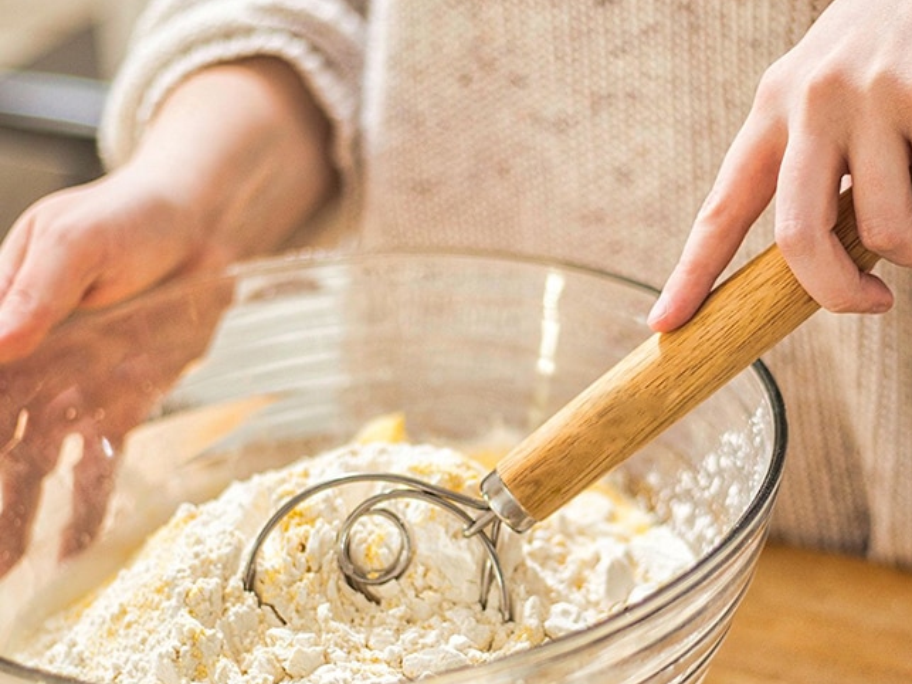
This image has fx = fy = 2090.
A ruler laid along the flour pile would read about twenty centimetres.
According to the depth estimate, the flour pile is sixty-three centimetres from the camera.
